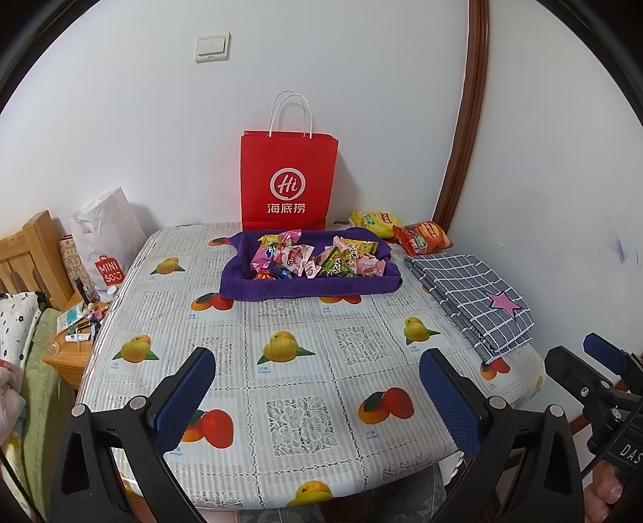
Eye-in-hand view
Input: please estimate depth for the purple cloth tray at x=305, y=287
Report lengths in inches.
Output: 18.1 in
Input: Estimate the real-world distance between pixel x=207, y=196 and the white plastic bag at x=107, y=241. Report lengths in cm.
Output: 32.2 cm
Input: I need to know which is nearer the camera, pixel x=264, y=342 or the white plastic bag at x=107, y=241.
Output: pixel x=264, y=342
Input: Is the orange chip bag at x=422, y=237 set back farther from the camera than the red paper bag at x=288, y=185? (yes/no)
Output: yes
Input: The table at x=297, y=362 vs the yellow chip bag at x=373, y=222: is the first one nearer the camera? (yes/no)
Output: yes
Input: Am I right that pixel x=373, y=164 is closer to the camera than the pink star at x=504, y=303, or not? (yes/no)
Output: no
